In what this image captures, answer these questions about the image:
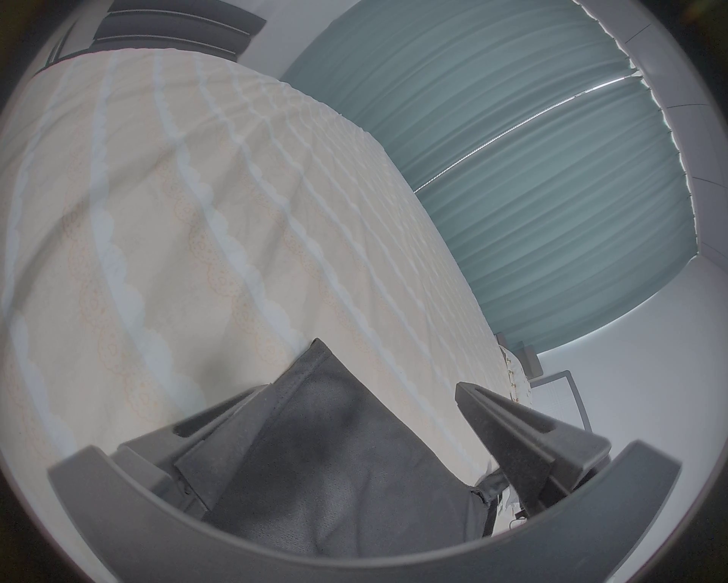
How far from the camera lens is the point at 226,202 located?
134mm

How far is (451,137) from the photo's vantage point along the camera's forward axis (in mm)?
1007

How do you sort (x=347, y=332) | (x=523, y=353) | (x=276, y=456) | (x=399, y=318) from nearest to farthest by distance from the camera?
(x=276, y=456) < (x=347, y=332) < (x=399, y=318) < (x=523, y=353)

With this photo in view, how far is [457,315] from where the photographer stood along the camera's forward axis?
0.531 metres

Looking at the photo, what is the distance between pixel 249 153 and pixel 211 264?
15.4 cm

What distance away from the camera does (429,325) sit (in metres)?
0.342

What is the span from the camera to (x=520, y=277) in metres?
1.213

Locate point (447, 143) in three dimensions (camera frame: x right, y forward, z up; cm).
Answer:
(54.9, 103.7, 96.6)

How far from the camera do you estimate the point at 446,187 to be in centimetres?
117.3

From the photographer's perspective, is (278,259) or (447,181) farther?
(447,181)

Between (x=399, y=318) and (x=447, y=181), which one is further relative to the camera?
(x=447, y=181)

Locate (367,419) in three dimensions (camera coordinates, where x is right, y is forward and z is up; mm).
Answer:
(4, 140, -102)

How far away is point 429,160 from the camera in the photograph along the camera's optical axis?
113.6 cm

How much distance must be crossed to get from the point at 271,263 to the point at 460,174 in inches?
55.20

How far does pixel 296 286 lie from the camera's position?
159 millimetres

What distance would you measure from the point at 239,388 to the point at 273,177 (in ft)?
0.688

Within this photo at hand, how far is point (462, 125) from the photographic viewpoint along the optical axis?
94.0 cm

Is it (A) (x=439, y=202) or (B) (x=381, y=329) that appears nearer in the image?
(B) (x=381, y=329)

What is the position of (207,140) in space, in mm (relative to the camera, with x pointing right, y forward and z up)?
(-157, 134, 153)

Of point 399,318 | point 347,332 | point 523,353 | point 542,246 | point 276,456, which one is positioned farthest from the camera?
point 523,353

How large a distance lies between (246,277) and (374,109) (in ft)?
5.341

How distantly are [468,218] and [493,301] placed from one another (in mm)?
675

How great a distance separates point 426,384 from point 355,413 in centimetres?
15.4
